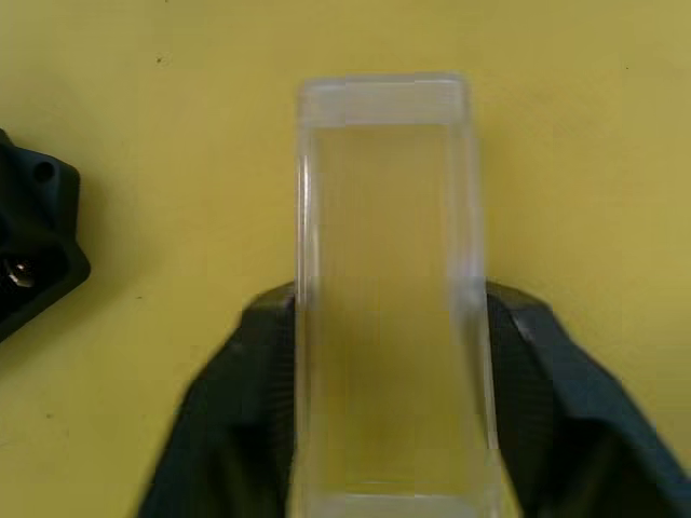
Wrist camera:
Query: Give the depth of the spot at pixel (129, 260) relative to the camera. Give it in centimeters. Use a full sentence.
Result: The spot at pixel (129, 260) lies at roughly 10.8 centimeters from the camera.
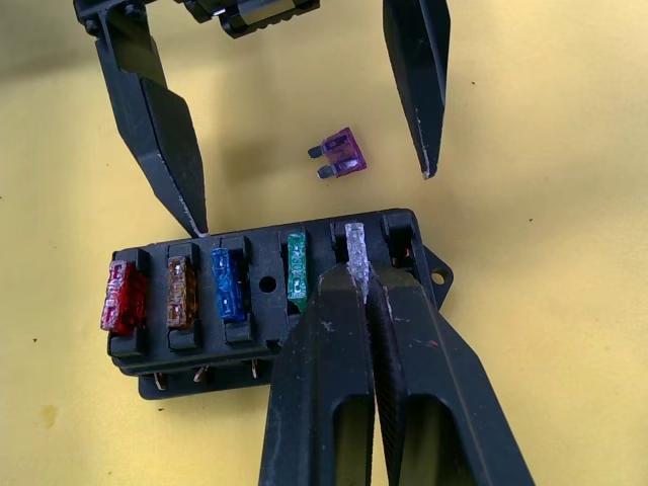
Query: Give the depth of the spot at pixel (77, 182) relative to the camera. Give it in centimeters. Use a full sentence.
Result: The spot at pixel (77, 182) lies at roughly 16.0 centimeters from the camera.
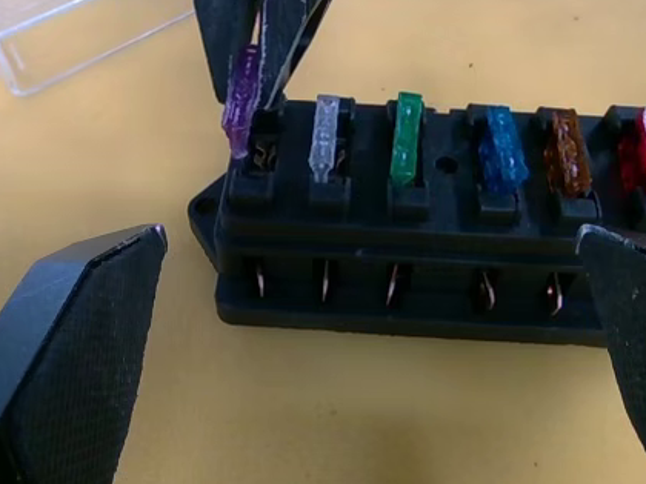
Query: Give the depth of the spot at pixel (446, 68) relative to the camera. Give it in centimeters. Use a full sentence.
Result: The spot at pixel (446, 68) lies at roughly 18.4 centimeters from the camera.
